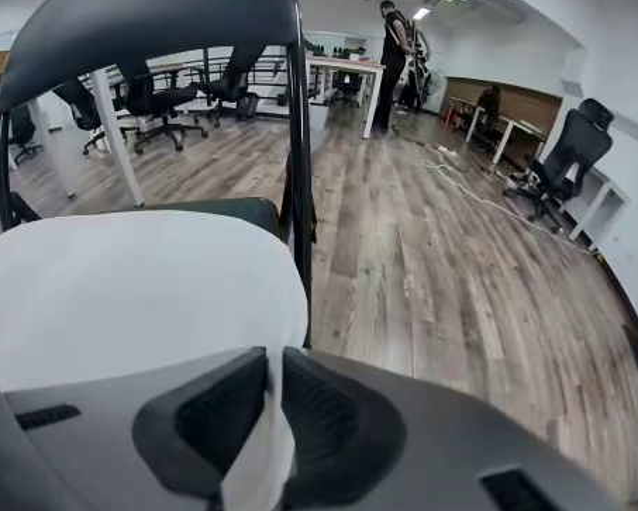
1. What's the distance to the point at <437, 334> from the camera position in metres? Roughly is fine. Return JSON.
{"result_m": 0.7}
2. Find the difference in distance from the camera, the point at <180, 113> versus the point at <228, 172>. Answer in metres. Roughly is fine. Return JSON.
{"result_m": 0.9}
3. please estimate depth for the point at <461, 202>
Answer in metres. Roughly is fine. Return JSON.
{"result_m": 1.4}
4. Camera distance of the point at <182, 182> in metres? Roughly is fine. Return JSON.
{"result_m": 1.0}
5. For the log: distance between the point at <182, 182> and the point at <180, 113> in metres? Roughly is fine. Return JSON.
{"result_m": 2.1}
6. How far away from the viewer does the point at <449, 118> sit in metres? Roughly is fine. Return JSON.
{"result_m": 4.5}
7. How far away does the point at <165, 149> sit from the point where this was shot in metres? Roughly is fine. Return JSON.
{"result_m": 1.3}
